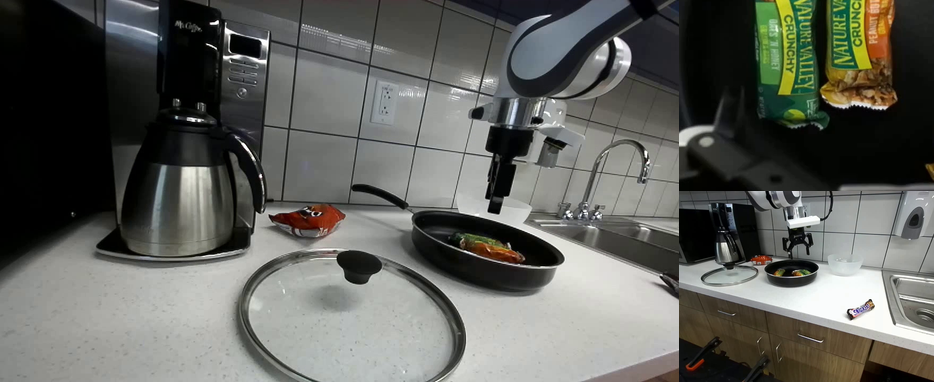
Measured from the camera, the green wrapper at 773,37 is 9 inches away.
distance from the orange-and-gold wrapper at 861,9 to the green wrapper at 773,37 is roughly 2 inches
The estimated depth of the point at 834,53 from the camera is 10 inches.
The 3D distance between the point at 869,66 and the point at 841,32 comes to 1 inch.
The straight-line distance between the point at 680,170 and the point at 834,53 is 6 inches.
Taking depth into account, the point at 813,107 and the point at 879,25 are 3 inches apart.
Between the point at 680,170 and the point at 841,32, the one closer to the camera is the point at 680,170.
